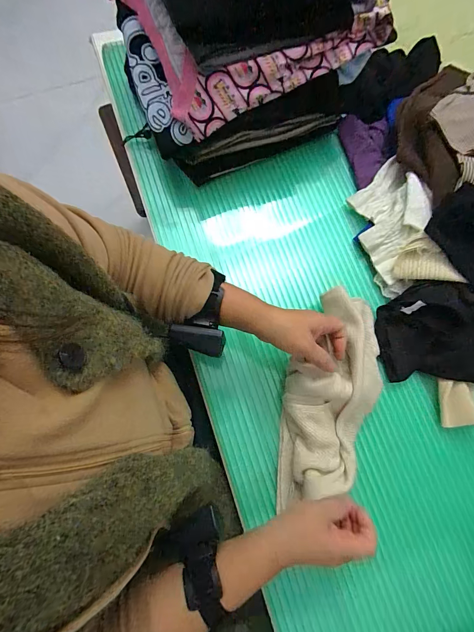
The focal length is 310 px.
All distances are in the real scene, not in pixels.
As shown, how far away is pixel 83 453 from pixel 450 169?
1.965 ft

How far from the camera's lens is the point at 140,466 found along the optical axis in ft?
0.753

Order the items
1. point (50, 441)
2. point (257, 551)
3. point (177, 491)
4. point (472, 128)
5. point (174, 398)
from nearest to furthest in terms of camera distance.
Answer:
point (50, 441) < point (177, 491) < point (257, 551) < point (174, 398) < point (472, 128)

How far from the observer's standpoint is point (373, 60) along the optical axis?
63.2cm

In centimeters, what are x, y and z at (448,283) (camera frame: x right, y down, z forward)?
(30.9, -4.8, 45.9)

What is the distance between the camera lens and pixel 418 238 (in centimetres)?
48.1

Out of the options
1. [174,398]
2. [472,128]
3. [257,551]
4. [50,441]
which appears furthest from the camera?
[472,128]

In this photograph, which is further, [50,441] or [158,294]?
[158,294]

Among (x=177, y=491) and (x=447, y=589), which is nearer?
(x=177, y=491)

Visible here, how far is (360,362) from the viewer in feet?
1.424

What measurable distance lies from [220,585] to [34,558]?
236 millimetres

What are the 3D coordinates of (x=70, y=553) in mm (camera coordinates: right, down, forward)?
(-92, 131, 174)

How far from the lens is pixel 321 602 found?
1.416 ft

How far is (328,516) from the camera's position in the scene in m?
0.346

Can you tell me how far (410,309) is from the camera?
476 mm

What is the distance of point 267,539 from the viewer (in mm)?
341

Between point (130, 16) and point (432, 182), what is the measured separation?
50.9 centimetres

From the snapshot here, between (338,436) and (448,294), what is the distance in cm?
26.0

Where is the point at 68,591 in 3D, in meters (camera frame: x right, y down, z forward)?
(-0.095, 0.155, 0.177)

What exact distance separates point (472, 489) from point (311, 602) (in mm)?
282

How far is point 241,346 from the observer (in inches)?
20.28

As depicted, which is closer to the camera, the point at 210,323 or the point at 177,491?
the point at 177,491

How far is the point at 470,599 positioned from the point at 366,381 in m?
0.328
